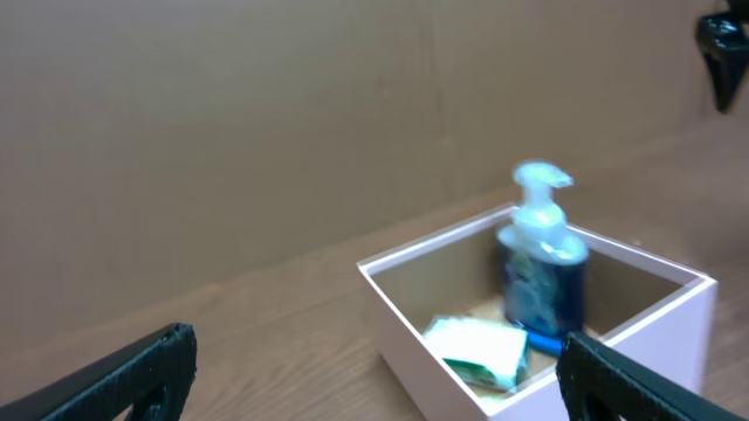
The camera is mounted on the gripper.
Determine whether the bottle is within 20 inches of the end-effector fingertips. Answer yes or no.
yes
